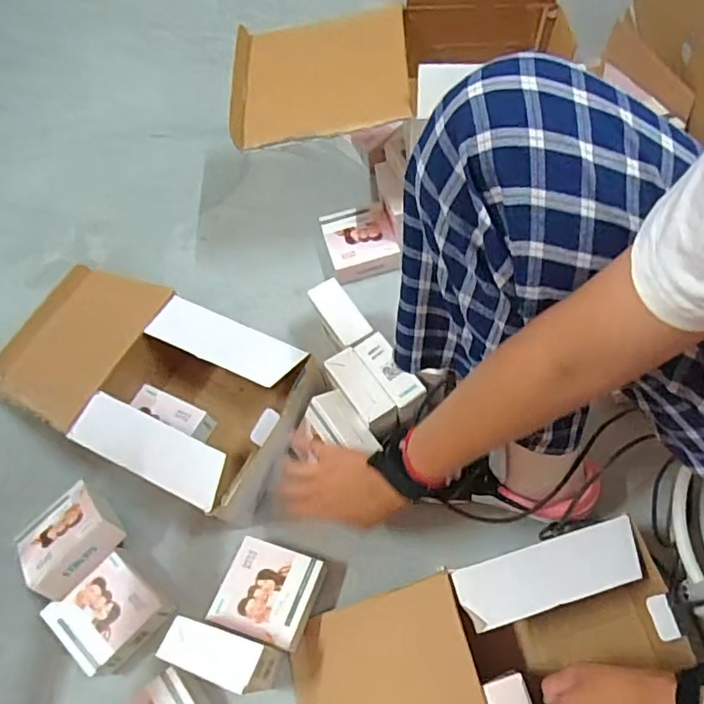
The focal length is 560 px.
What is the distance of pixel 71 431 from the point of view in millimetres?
639

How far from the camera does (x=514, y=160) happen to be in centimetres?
31.9

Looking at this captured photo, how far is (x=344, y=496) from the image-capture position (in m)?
0.54

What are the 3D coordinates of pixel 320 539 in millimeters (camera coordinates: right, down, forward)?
(-34, 220, 647)

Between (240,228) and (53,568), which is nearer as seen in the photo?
(53,568)

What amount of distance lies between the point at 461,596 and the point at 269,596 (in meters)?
0.21

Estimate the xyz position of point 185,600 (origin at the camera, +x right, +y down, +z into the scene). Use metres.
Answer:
(-0.188, 0.287, 0.651)

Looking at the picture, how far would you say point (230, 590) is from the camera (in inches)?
23.64

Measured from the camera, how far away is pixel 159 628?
628mm

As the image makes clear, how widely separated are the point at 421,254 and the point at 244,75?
1.403 feet

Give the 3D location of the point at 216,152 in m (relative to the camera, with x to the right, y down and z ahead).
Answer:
(-0.202, -0.306, 0.928)

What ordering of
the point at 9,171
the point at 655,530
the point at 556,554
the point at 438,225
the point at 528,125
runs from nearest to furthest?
the point at 528,125 < the point at 438,225 < the point at 556,554 < the point at 655,530 < the point at 9,171

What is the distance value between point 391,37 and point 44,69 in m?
0.64

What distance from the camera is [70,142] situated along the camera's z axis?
99.9 cm

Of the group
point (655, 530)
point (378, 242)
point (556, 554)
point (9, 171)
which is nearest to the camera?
point (556, 554)

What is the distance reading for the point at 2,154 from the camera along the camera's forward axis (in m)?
0.98

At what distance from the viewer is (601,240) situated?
1.061ft

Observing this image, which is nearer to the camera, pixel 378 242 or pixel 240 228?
pixel 378 242

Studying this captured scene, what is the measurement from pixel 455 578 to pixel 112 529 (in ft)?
1.25

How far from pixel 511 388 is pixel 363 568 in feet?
1.15

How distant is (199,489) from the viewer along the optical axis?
0.60 m

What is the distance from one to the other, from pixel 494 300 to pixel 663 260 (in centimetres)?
13.9

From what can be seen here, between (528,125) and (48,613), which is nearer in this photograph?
(528,125)
